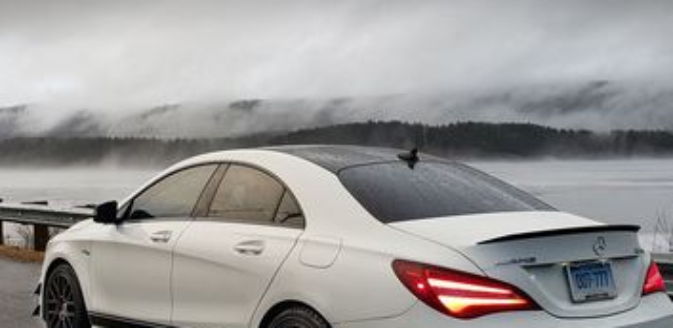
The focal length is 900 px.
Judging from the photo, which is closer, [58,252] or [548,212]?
[548,212]

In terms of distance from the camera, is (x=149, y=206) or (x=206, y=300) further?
(x=149, y=206)

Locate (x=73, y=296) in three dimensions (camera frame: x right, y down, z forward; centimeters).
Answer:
(-181, 91, 601)

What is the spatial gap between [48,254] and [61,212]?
6.17 meters

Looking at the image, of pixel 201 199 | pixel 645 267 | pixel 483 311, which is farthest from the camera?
pixel 201 199

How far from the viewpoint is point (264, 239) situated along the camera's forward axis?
4.49 m

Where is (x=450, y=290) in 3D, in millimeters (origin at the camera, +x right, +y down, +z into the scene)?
(464, 518, 3697)

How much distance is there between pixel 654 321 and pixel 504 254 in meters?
0.88

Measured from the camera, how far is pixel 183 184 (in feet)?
17.8

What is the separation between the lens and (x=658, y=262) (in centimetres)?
600

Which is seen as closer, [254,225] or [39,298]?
[254,225]

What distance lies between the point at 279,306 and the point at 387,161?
3.53 feet

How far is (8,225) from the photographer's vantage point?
89.6 ft

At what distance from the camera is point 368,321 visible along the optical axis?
381 centimetres

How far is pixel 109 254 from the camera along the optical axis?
222 inches

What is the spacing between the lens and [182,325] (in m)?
4.92

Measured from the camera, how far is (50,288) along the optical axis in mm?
6304

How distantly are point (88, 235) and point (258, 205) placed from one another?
1.77 m

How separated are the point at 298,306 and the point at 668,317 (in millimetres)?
1696

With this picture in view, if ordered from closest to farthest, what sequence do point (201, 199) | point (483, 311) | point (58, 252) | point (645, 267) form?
point (483, 311) → point (645, 267) → point (201, 199) → point (58, 252)

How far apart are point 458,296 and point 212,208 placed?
184 centimetres

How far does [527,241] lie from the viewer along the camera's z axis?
3.90 meters

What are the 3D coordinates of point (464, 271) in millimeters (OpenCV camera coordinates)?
(521, 443, 3727)
